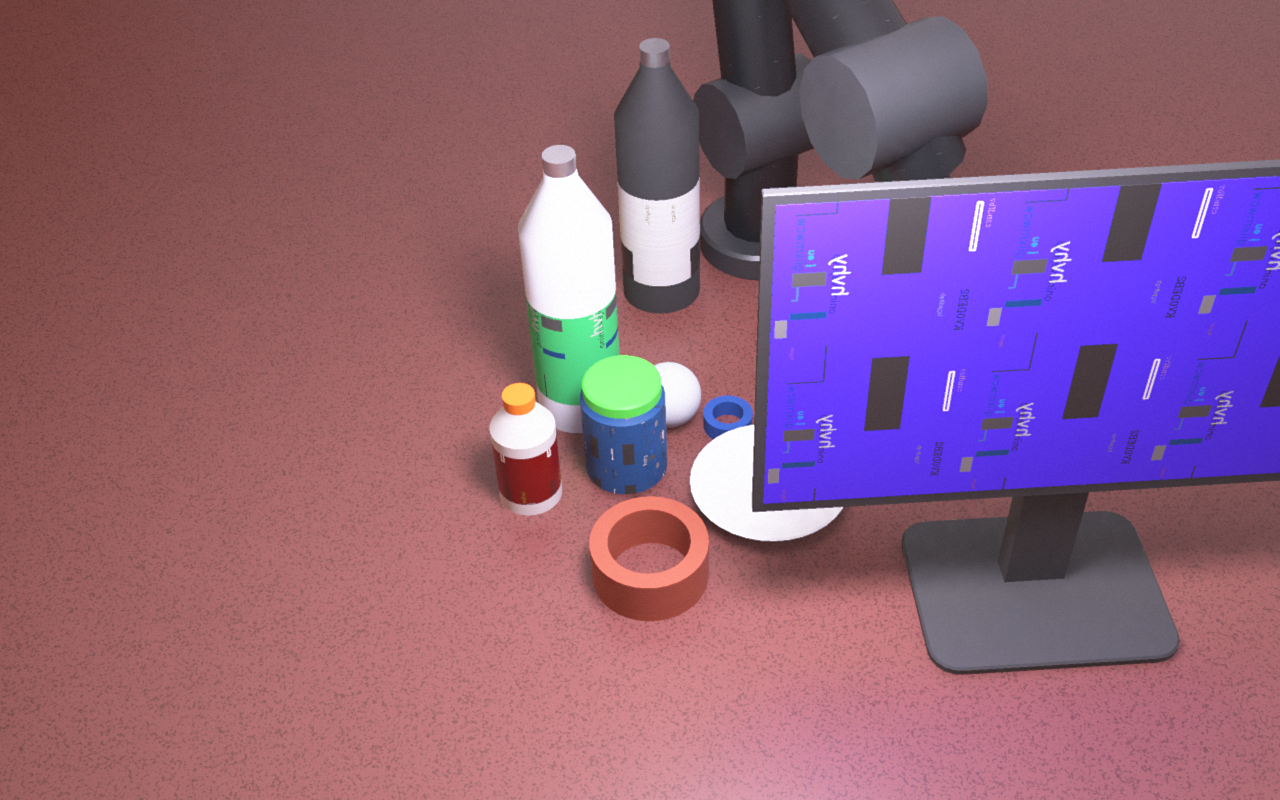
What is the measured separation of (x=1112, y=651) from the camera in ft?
3.904

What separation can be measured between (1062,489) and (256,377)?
85.0cm

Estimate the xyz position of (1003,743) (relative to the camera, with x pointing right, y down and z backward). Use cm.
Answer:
(30.1, 28.4, -114.0)

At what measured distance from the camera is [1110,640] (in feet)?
3.931

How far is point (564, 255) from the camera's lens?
4.127 feet

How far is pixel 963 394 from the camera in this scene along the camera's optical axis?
1.066 metres

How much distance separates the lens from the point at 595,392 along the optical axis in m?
1.287

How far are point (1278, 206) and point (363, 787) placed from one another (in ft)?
2.714

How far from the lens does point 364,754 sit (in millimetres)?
1153

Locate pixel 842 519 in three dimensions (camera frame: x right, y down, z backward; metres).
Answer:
(0.194, 0.115, -1.322)

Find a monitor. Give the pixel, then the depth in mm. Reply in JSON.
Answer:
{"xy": [1021, 383], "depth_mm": 1061}

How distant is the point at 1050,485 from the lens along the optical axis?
114.4cm

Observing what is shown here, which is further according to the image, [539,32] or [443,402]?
[539,32]

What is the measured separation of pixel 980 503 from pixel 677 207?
0.437m

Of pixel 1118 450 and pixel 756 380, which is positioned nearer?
pixel 756 380

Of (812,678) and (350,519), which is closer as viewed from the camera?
(812,678)

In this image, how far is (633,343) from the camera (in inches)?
59.67

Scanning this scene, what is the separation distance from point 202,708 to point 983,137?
3.875 feet

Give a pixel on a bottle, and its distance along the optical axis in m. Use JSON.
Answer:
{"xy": [658, 186], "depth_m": 1.430}
